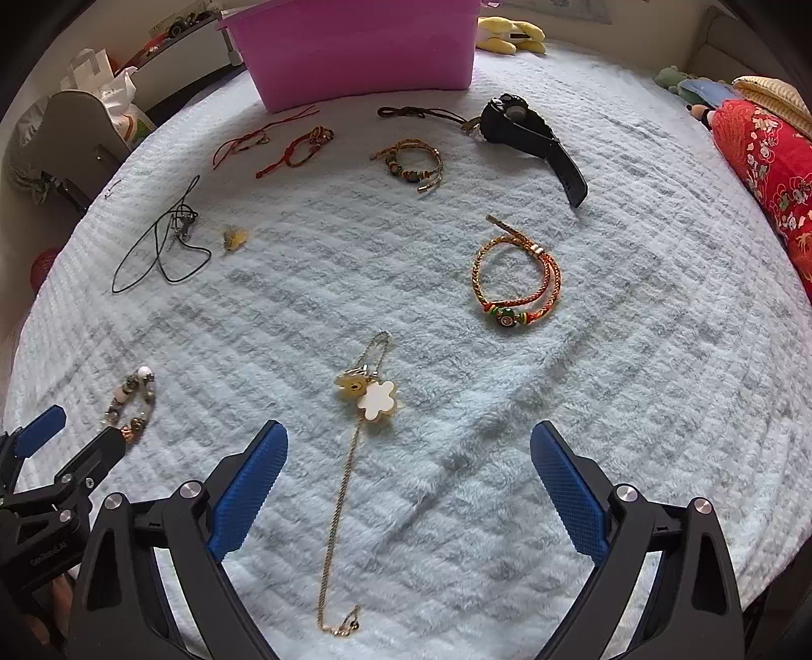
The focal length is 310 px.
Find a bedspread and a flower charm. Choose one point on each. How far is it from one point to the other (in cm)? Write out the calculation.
Bedspread: pixel (669, 363), depth ≈ 13.7 cm
Flower charm: pixel (379, 402), depth ≈ 13.9 cm
Difference in the image plane ≈ 16.9 cm
Depth difference = 13.9 − 13.7 = 0.2 cm
Straight-line distance = √(difference in the image plane² + depth difference²) = √(16.9² + 0.2²) = 16.9 cm
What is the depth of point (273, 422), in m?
0.11
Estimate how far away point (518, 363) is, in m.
0.14
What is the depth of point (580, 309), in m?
0.15
